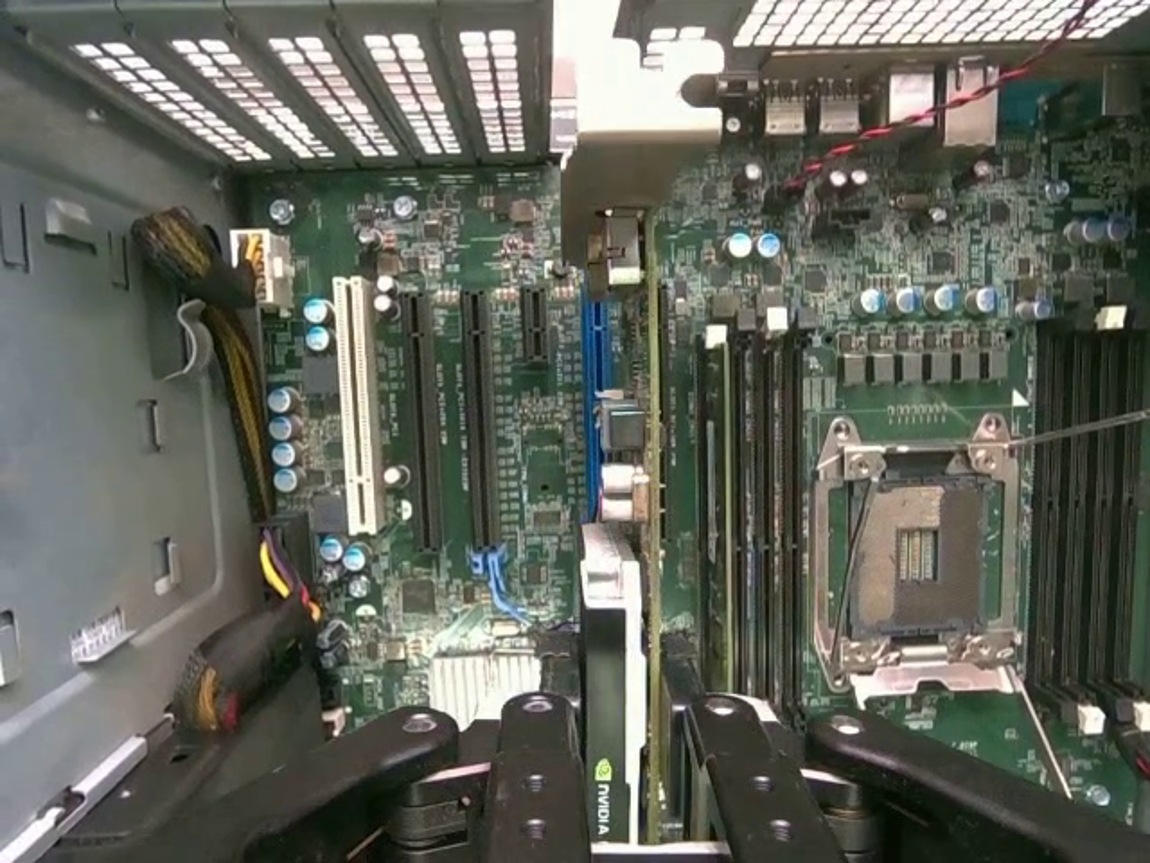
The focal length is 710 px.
Prompt: Depth estimate for the open CPU socket located at (917, 560), please. A rough figure will do.
Response: 10 in

Prompt: What is the distance between the camera and the motherboard located at (487, 268)? A rough figure will do.
Response: 10 in

Prompt: The open CPU socket located at (917, 560) from the motherboard located at (487, 268), distance? A rough figure will do.
Response: 7 in

